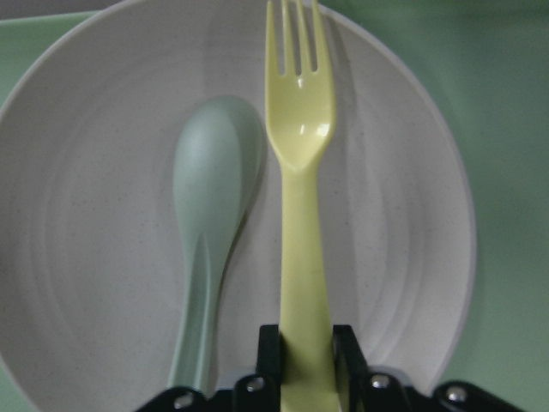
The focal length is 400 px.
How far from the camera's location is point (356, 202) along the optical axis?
171mm

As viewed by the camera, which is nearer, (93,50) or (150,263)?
(93,50)

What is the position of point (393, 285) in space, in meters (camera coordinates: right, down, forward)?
(0.049, 0.033, 0.167)

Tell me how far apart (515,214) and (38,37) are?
22.8 centimetres

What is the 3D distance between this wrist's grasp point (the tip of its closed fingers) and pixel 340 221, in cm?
5.5

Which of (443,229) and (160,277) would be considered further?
(160,277)

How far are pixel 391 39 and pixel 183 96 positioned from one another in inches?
3.66

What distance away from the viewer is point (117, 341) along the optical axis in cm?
17.9

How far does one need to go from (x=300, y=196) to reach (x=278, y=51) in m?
0.060

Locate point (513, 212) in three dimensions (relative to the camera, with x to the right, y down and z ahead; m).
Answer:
(0.102, 0.002, 0.170)

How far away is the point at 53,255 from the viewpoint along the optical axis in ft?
0.581

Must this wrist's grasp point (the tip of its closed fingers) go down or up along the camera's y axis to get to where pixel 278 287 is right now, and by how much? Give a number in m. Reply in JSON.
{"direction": "up", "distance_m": 0.023}

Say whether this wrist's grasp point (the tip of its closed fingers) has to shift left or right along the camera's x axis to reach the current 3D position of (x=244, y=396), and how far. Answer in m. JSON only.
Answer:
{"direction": "left", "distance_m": 0.021}

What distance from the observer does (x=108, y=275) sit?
7.07 inches

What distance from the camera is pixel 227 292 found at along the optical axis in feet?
0.580

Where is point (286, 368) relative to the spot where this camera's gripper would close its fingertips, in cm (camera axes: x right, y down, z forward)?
(-0.9, -0.1, -1.9)

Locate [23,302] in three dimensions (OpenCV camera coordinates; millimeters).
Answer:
(-110, 42, 173)

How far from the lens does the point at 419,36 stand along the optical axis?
170 millimetres

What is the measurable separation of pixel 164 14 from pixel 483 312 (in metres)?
0.180

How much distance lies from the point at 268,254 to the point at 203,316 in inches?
1.55

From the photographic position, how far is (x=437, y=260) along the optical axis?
0.155 meters

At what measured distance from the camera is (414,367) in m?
0.153

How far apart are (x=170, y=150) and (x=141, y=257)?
1.97 inches

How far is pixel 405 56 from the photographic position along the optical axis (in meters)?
0.170
